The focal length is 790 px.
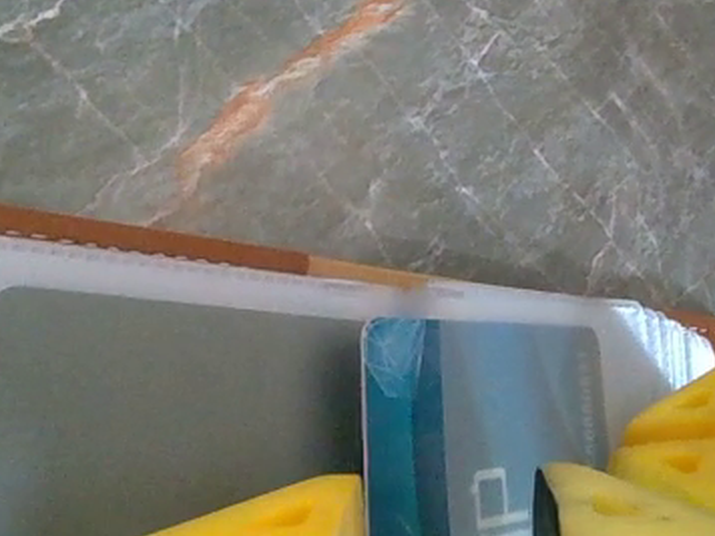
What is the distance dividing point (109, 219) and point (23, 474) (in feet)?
0.11

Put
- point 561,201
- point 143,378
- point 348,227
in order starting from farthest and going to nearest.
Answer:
point 561,201
point 348,227
point 143,378

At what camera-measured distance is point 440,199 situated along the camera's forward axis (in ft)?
0.45

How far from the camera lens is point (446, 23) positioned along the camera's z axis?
144mm

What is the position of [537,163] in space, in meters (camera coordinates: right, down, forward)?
(0.035, -0.020, 0.149)

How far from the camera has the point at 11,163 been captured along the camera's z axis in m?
0.11

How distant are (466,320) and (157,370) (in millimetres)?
45

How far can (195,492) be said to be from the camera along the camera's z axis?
10.6 centimetres

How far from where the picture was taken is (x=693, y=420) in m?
0.13

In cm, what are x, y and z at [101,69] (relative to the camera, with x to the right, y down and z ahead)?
(-3.7, -2.9, 11.6)

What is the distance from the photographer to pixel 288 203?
0.12m

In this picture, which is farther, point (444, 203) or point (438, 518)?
point (444, 203)

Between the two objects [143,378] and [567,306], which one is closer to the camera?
[143,378]

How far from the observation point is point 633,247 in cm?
15.7

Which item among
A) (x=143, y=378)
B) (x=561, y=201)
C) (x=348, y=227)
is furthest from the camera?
(x=561, y=201)

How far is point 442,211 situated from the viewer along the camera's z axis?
0.14 m

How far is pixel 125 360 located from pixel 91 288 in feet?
0.03

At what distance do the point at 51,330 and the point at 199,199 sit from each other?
2.9cm

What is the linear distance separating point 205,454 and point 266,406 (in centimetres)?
1.0

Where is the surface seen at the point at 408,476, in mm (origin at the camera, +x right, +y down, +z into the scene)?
(7, 28, 107)

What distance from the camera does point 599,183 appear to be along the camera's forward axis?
155 mm

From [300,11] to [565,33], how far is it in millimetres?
59
